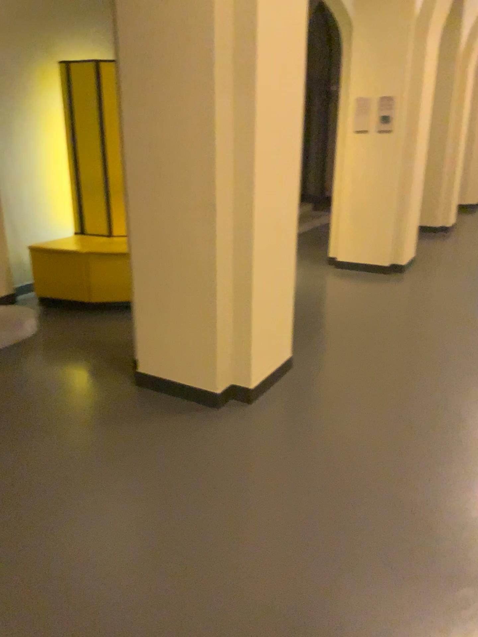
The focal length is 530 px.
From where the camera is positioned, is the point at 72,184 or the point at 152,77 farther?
the point at 72,184

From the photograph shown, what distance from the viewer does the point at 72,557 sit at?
183 centimetres

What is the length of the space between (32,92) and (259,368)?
3100mm

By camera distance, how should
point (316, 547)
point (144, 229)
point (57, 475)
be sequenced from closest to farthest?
point (316, 547) < point (57, 475) < point (144, 229)

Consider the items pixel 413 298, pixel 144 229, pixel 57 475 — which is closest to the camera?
pixel 57 475

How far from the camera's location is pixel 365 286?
4.91 metres

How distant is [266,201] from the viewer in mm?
2648

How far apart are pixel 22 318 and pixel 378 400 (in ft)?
8.66

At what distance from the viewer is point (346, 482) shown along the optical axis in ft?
7.32

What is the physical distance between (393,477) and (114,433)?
1.30m

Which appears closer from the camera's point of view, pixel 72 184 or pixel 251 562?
pixel 251 562

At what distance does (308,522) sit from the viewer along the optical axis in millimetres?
2006

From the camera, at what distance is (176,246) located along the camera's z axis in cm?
267

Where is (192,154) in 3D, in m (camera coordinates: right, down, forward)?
(-0.22, -0.73, 2.49)

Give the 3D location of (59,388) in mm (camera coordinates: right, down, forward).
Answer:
(-1008, 434, 3016)

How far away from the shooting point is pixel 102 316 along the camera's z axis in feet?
13.8

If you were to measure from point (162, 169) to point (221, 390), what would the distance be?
1.18 metres

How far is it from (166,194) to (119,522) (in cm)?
150

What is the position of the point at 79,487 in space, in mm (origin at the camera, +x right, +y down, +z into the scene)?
(-649, 723, 2186)

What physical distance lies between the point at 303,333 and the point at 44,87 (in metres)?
2.89

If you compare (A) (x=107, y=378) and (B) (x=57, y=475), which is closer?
(B) (x=57, y=475)

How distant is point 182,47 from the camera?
2.36 metres

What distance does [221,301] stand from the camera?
263cm
